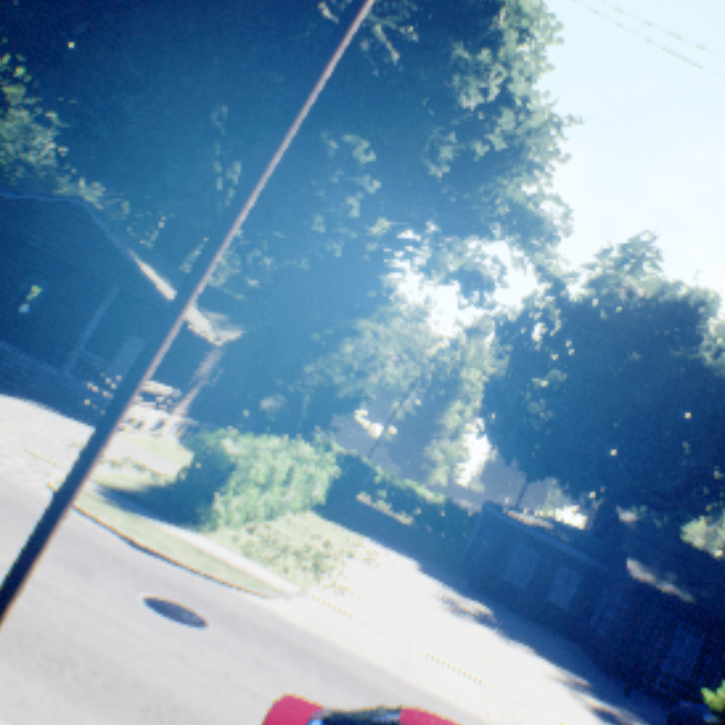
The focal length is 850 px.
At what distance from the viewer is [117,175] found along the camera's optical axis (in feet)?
125

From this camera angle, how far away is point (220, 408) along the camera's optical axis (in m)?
42.7

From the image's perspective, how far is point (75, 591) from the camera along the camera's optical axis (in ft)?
43.6

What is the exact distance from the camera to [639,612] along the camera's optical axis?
3165 cm

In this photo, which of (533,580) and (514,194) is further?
(514,194)

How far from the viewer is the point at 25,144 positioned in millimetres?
70277

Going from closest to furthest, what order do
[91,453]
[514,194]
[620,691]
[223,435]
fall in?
[91,453] → [223,435] → [620,691] → [514,194]

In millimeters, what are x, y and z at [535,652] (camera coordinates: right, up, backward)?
(5840, -9165, -28381)

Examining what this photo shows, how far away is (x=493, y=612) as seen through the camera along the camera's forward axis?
33156mm

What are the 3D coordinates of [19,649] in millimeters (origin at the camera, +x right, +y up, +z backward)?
(-3612, -3022, -10550)

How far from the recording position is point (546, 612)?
36.8 m

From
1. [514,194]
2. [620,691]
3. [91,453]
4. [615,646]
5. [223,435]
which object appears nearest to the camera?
[91,453]

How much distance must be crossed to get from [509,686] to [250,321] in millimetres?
22300

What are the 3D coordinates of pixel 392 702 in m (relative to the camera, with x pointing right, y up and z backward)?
(0.67, -5.52, -15.12)

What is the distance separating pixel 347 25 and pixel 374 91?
1449 inches

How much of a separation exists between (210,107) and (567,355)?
3352cm

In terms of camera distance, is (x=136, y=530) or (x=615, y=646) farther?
(x=615, y=646)

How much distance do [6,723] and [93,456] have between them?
3055mm

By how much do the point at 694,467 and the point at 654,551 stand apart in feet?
80.3

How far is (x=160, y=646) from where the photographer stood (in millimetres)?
12626

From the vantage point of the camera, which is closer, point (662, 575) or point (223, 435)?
point (223, 435)

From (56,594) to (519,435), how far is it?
4867 cm

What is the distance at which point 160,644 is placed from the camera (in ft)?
41.7
